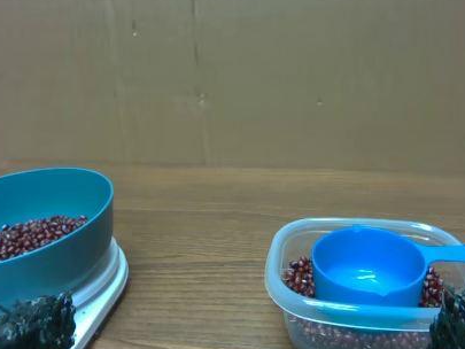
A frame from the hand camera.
Moving forward 10 cm along where it's aimed, does the hand stay short of the small blue scoop? Return a boolean. True
Must the jaws be moved left so they line up with the small blue scoop? Return a boolean. False
